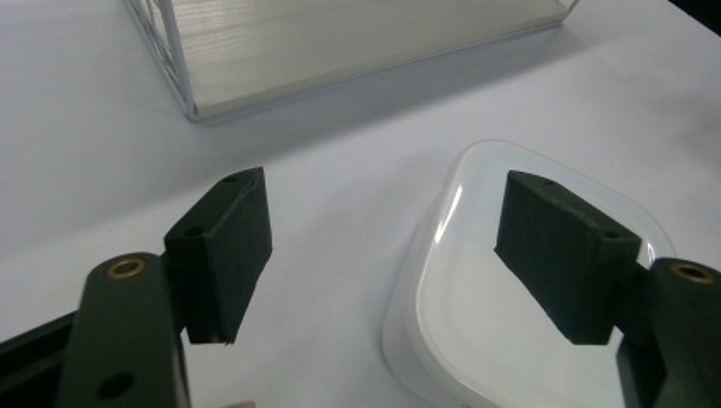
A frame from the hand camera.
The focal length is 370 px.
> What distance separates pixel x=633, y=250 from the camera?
From the viewpoint of this photo, pixel x=633, y=250 is 74 mm away.
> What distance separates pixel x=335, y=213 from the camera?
From the viewpoint of this photo, pixel x=335, y=213 is 220 mm away.
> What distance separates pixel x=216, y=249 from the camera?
From the viewpoint of this photo, pixel x=216, y=249 is 73 mm away.
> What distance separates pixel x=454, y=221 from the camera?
From the viewpoint of this photo, pixel x=454, y=221 is 236 mm away.
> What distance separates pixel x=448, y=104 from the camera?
From the viewpoint of this photo, pixel x=448, y=104 is 293 mm away.
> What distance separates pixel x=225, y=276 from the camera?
From the viewpoint of this photo, pixel x=225, y=276 is 77 mm away.
